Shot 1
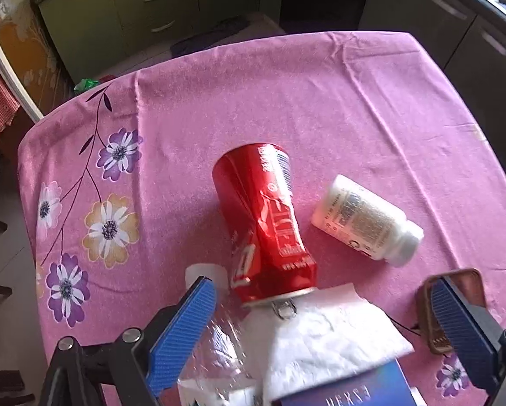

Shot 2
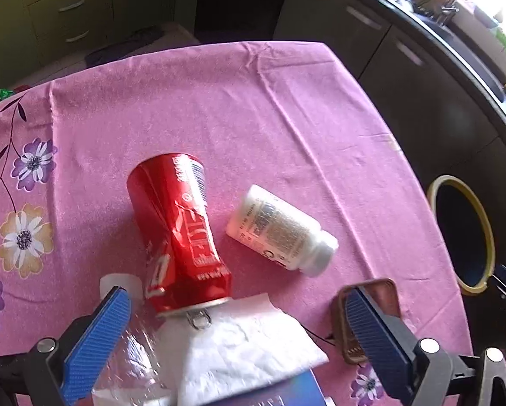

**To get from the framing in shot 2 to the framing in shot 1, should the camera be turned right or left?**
Left.

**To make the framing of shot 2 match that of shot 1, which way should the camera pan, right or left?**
Left.

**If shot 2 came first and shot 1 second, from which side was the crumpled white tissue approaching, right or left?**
Left.

